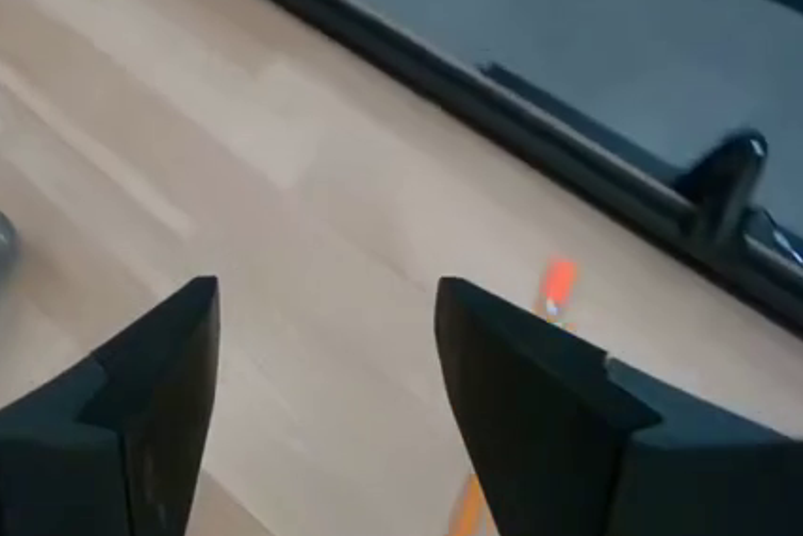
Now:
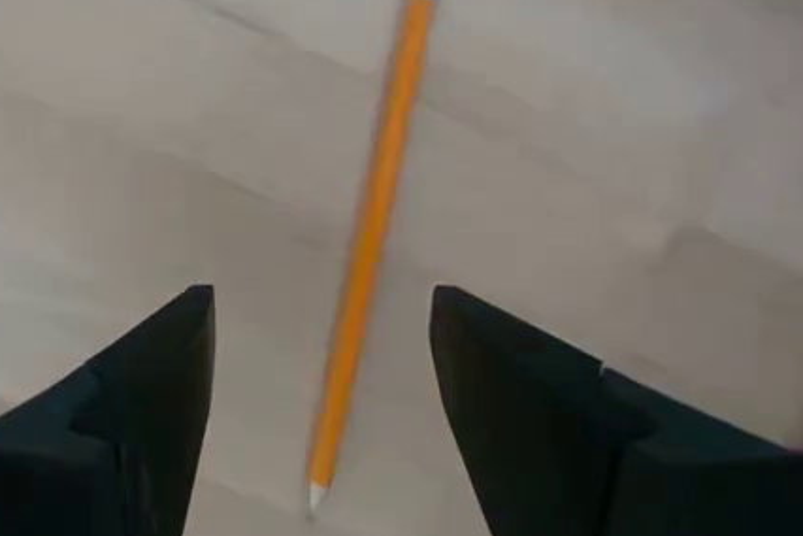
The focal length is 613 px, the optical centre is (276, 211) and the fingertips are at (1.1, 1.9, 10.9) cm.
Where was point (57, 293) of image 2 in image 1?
[288, 429]
